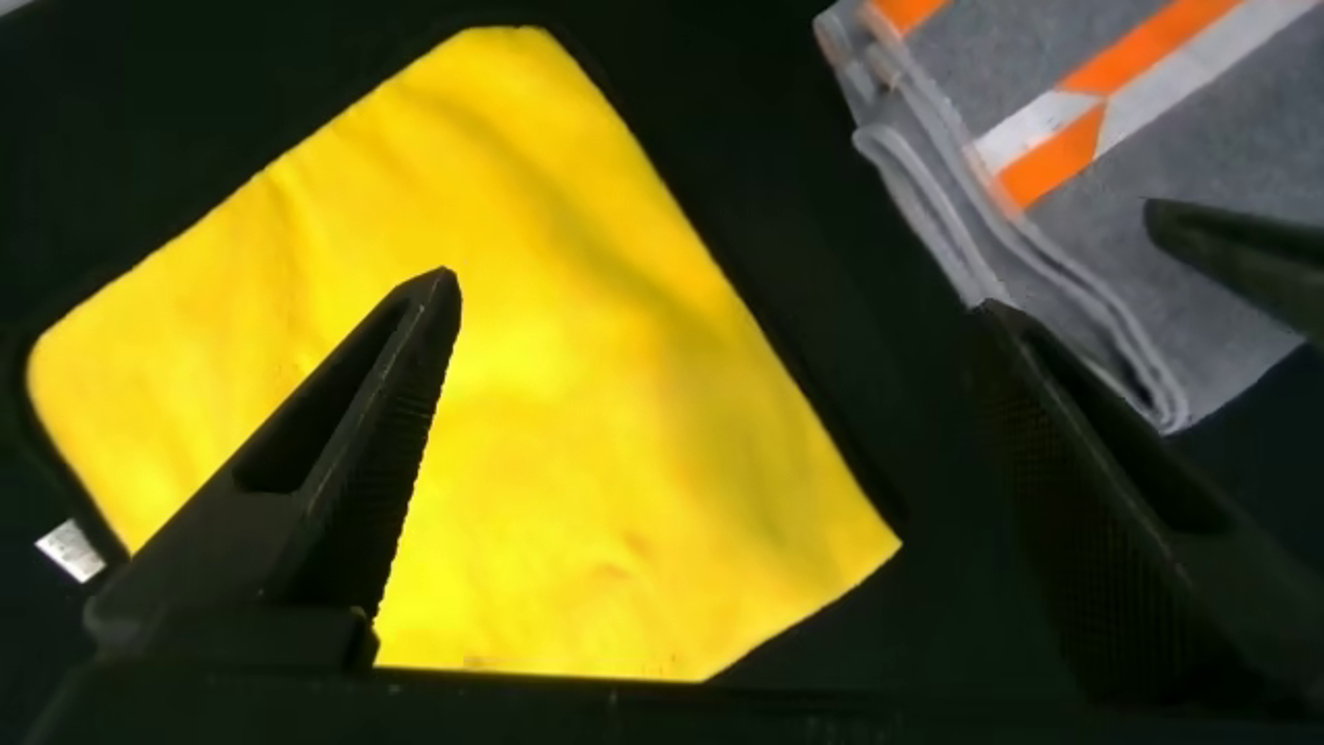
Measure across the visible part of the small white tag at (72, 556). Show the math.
Real span ≈ 2.5 cm
Opposite edges: (52, 529), (88, 577)
Span in the image = √((88 − 52)² + (577 − 529)²) = 60 px
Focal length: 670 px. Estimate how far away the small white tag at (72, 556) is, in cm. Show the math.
Depth = focal length × real span / span in the image = 670 × 2.5 / 60 = 27.9 cm
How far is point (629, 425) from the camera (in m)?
0.27
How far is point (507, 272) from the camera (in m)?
0.27
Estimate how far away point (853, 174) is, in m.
0.27
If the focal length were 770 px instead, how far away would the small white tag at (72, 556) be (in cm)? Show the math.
Depth = focal length × real span / span in the image = 770 × 2.5 / 60 = 32.1 cm
